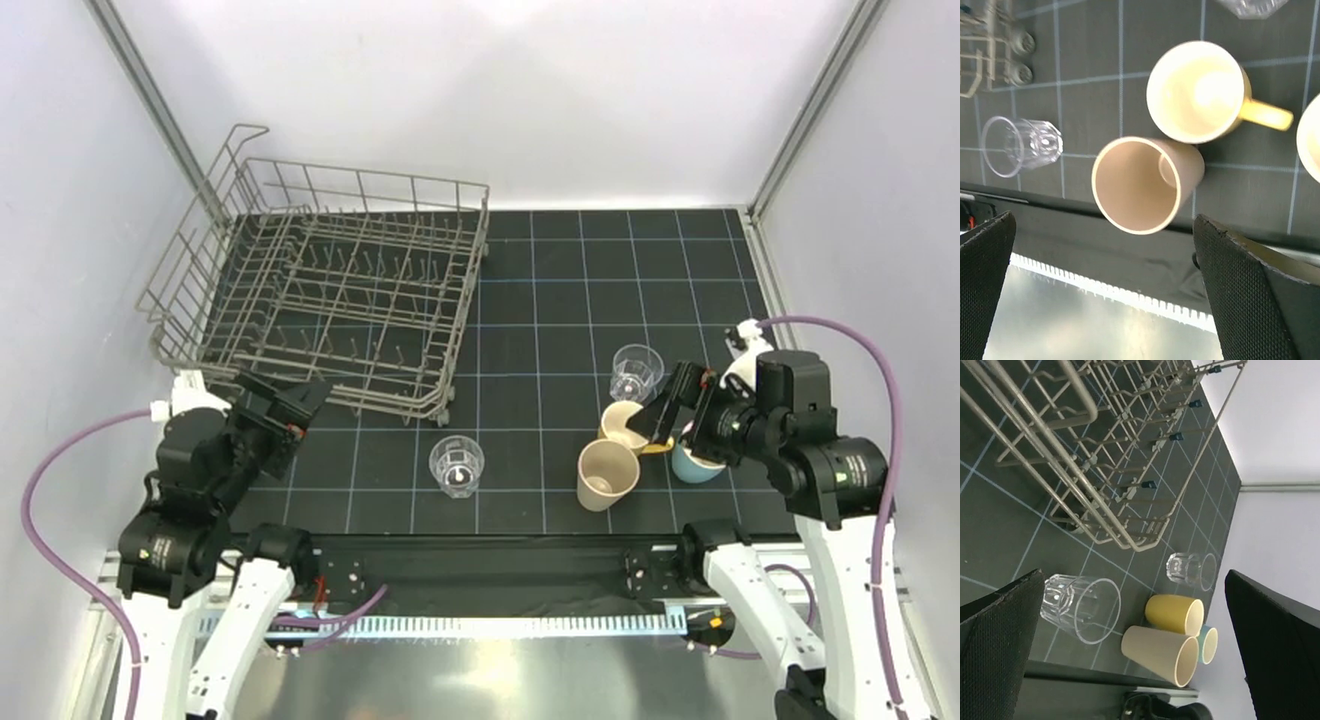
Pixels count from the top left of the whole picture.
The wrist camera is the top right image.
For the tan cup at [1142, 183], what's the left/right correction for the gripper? 4.1 cm right
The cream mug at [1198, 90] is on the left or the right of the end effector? right
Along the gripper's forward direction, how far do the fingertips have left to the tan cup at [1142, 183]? 12.9 cm
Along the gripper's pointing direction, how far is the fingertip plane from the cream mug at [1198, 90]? 20.8 cm
